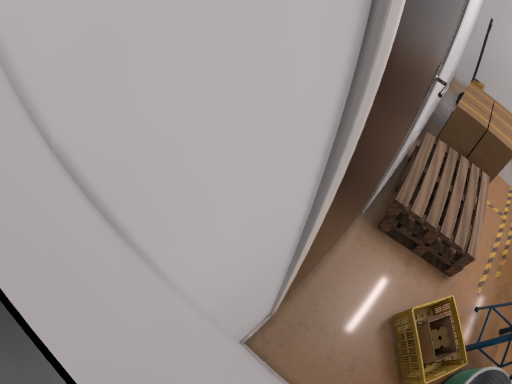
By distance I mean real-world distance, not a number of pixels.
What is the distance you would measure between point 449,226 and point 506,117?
4.652 feet

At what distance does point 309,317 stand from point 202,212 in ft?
4.20

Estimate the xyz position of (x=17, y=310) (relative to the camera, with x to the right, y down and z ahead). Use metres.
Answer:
(-0.016, 0.008, 0.011)

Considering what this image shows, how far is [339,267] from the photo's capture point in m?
1.38

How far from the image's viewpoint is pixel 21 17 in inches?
1.31

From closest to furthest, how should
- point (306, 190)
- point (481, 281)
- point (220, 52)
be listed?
point (220, 52) < point (306, 190) < point (481, 281)

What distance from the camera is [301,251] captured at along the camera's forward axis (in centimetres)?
47.0

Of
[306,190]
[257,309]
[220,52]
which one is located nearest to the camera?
[220,52]

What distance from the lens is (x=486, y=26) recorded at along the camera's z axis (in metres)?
1.99

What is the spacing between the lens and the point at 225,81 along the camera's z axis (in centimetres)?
10.0

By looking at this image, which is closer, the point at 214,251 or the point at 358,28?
the point at 358,28

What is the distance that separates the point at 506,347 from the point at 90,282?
1.99m

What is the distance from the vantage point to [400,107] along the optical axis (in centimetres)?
47.4

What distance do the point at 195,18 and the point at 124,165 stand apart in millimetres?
57

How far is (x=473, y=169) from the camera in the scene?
1.46m

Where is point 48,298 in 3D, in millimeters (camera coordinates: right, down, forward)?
(-17, 9, 16)

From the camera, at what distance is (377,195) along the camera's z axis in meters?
1.66

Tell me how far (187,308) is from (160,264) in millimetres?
33

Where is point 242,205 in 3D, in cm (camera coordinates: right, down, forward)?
(-1.0, 1.0, 18.6)

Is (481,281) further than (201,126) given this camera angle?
Yes

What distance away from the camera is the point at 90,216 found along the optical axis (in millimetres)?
65

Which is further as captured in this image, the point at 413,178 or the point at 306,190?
the point at 413,178

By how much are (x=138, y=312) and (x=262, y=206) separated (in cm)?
17.8
